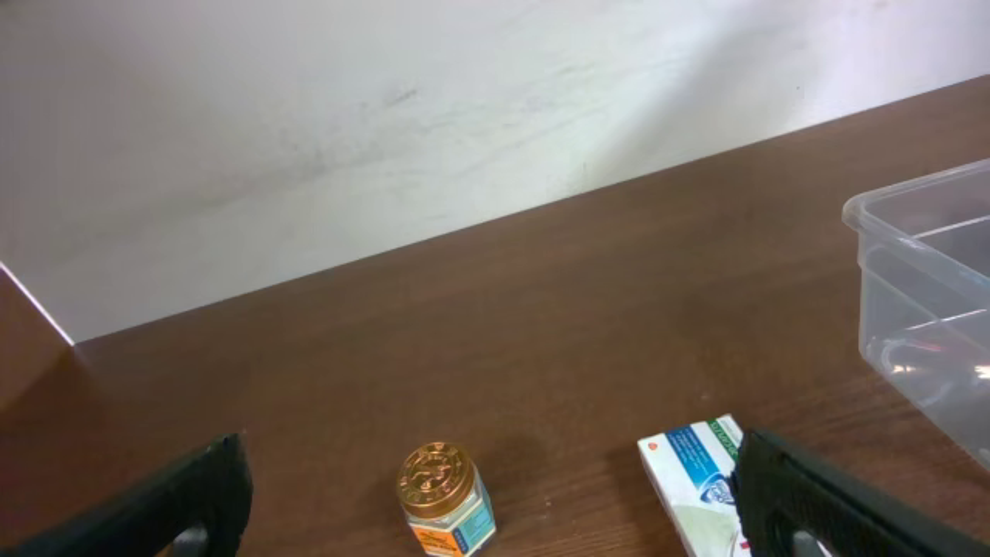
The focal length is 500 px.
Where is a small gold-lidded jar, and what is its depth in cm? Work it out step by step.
Pixel: (444, 502)
Opposite edges: (407, 517), (483, 485)
Apparent size = sqrt((483 - 407)^2 + (517 - 485)^2) = 82 px
True size: about 3.9 cm
Distance = focal length * true size / apparent size = 500 * 3.9 / 82 = 23.8 cm
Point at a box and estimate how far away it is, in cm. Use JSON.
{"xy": [689, 455], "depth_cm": 24.5}
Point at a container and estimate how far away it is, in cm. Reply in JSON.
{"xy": [919, 218], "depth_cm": 26.7}
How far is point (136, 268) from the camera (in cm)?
61.3
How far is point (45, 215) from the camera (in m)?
0.569
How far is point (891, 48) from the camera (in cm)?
57.7
